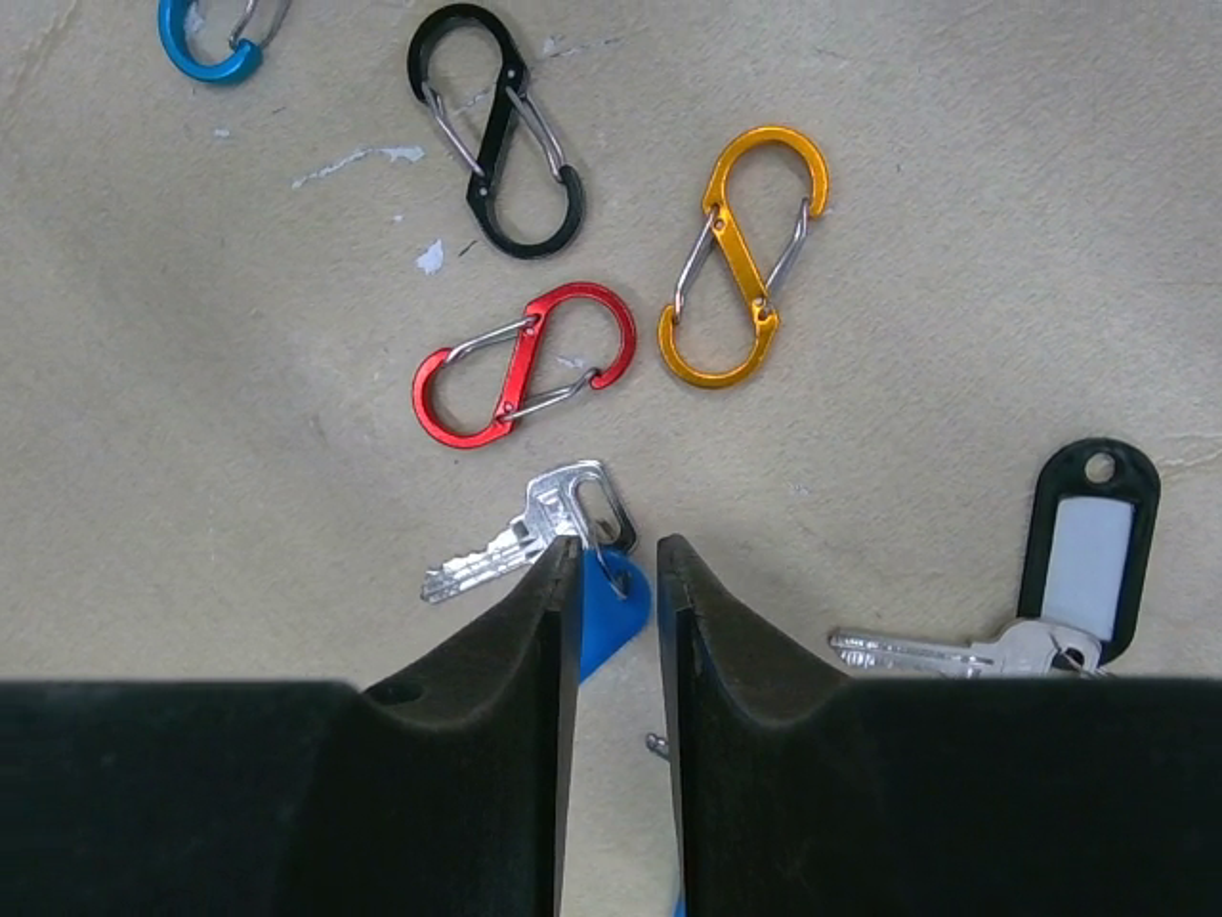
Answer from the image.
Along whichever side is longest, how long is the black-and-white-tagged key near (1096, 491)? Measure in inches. 1.5 inches
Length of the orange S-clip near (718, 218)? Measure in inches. 2.0 inches
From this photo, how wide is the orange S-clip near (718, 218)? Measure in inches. 0.7 inches
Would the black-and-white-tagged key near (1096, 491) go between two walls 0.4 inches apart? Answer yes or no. No
